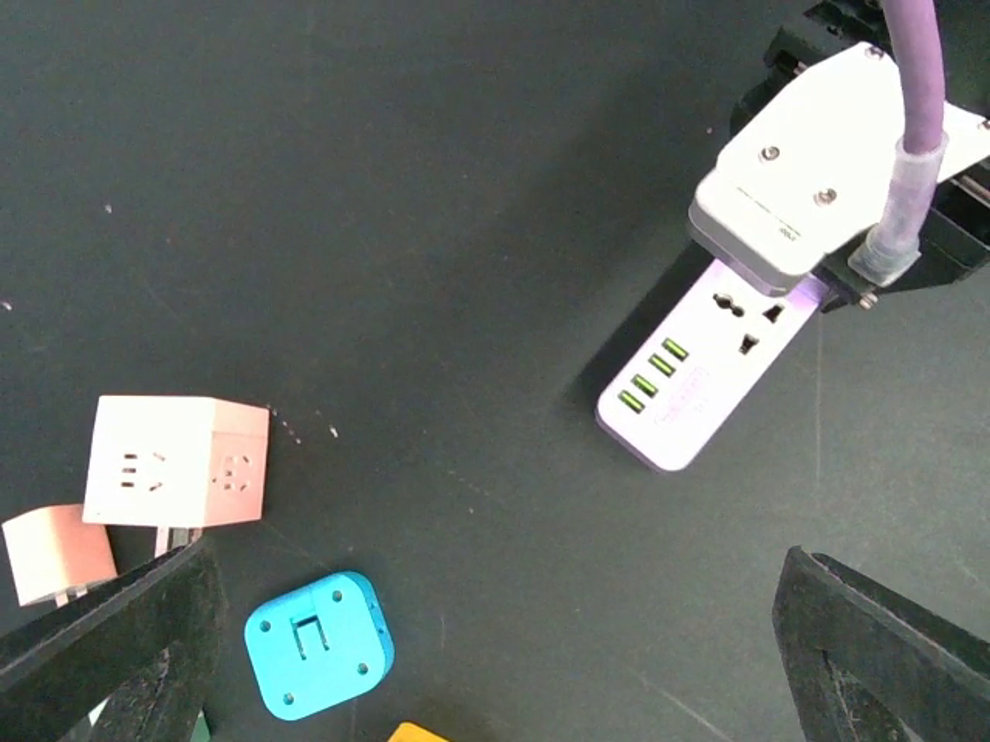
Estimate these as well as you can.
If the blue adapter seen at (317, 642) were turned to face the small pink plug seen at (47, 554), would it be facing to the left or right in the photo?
left
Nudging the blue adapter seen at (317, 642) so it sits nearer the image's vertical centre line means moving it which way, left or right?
right
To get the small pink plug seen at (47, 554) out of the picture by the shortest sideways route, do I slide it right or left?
left
